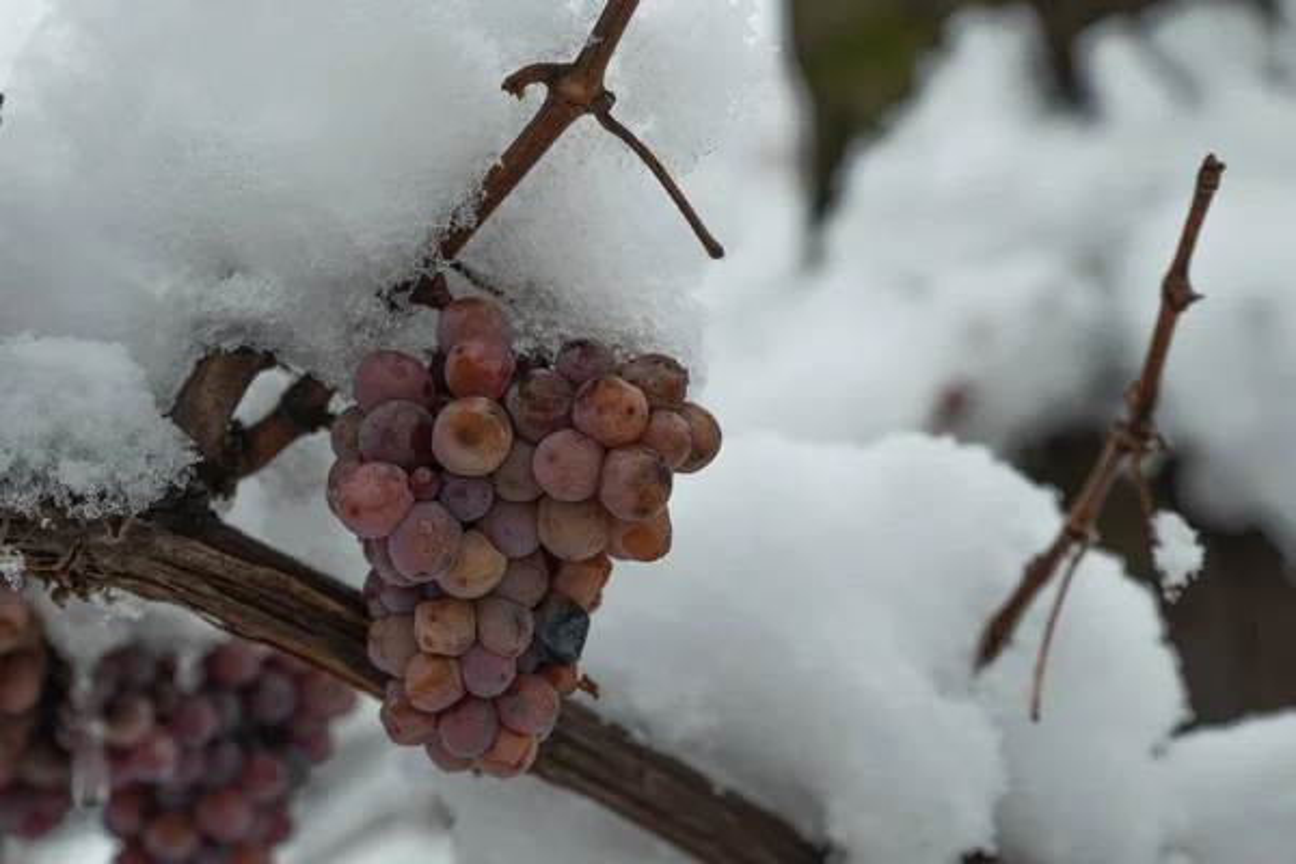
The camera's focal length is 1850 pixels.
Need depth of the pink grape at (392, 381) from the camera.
30.2 cm
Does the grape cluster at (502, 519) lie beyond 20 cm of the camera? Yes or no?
yes
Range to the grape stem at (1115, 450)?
37.7 cm
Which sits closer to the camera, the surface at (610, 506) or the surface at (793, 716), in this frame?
the surface at (610, 506)
